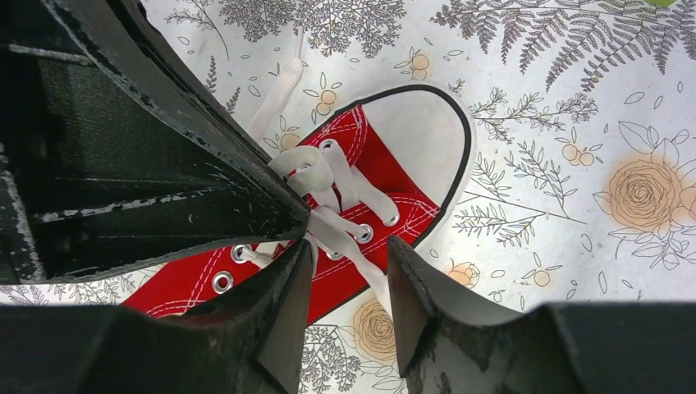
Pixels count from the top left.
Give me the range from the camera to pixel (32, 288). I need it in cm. 23.4 centimeters
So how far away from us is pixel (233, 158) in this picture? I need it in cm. 10.4 centimeters
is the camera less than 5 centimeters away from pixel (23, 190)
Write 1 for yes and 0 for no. 0
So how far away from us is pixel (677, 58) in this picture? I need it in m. 0.209 meters
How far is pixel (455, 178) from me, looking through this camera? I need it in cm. 21.6 centimeters
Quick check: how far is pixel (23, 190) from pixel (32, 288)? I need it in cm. 21.6 centimeters
